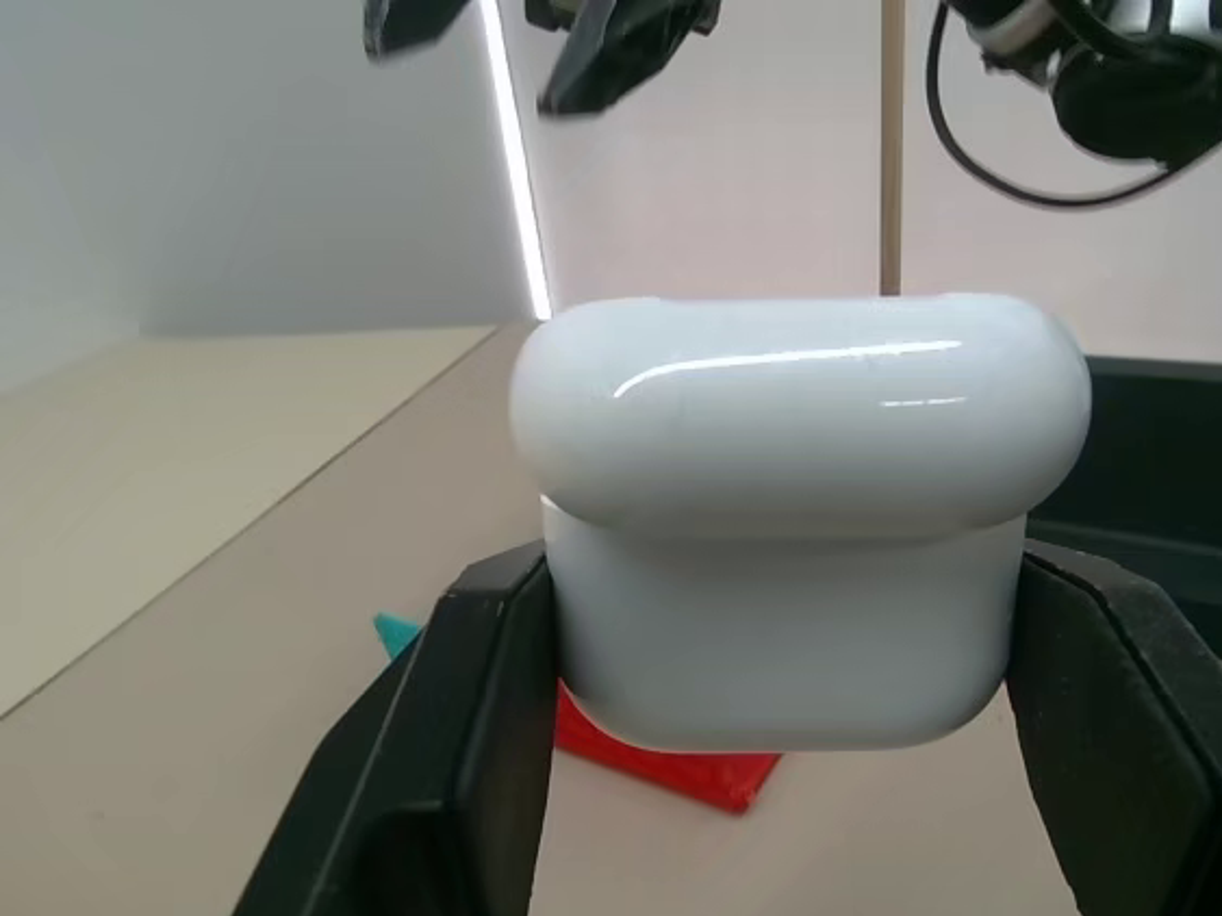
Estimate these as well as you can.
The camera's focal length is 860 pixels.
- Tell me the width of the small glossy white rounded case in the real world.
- 1.8 in
